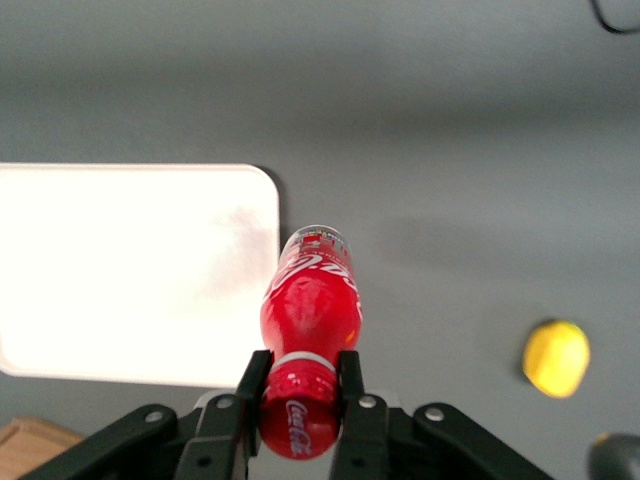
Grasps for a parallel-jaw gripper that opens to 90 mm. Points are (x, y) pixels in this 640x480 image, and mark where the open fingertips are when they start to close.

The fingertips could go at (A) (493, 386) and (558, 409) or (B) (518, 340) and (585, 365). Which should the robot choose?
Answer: B

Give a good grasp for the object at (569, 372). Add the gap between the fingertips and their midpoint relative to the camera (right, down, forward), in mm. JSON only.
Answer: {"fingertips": [[516, 344], [594, 345]], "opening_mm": 84, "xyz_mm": [252, 115, 419]}

